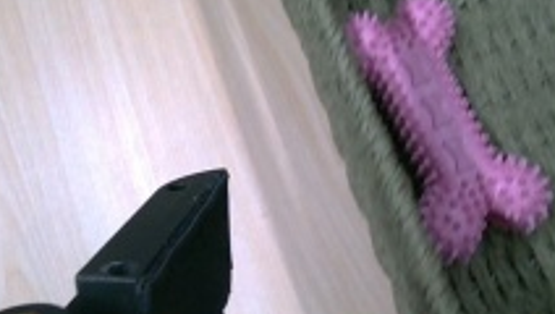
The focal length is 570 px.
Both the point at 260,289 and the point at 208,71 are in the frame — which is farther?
the point at 208,71

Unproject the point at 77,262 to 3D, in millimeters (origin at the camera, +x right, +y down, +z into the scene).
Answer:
(-92, 50, 279)

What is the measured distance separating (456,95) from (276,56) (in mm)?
96

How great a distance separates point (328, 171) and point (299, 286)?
5.4cm

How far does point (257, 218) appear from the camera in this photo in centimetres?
26.7

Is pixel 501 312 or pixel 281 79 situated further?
pixel 281 79

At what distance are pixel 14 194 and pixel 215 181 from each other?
0.228 metres

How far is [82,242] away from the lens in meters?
0.281

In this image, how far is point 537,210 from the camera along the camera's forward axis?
216 millimetres

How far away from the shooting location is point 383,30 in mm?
244

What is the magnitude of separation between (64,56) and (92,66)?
0.017 meters

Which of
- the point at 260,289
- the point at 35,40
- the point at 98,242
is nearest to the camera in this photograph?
the point at 260,289

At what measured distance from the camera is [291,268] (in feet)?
0.845

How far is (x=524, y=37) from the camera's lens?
260 millimetres

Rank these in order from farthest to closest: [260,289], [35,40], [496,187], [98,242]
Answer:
[35,40] > [98,242] > [260,289] > [496,187]

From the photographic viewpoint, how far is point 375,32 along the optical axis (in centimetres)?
24.3

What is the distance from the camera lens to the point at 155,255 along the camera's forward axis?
7.5 cm

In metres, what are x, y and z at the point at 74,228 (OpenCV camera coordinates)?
(-0.095, 0.034, 0.284)

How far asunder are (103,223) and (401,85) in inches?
6.07

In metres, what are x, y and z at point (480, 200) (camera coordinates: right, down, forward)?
(0.081, 0.017, 0.218)

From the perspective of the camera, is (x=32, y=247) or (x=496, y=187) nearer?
(x=496, y=187)

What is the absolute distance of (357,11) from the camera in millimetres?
279

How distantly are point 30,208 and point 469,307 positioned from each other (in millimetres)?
211
